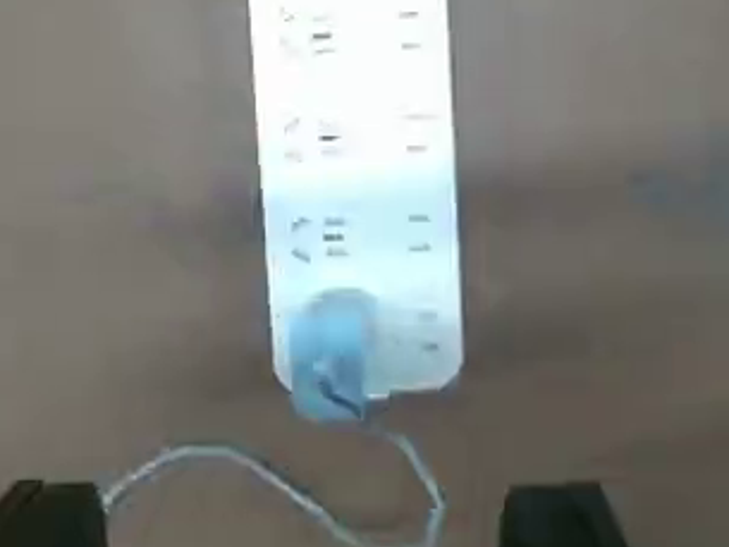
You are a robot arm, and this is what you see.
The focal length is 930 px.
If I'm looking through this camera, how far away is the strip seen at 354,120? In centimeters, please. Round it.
About 38 cm from the camera.
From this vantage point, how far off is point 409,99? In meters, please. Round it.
About 0.38 m from the camera.
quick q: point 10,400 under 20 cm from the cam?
no
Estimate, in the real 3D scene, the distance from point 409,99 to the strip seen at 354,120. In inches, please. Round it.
1 in or so.
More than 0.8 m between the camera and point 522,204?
no
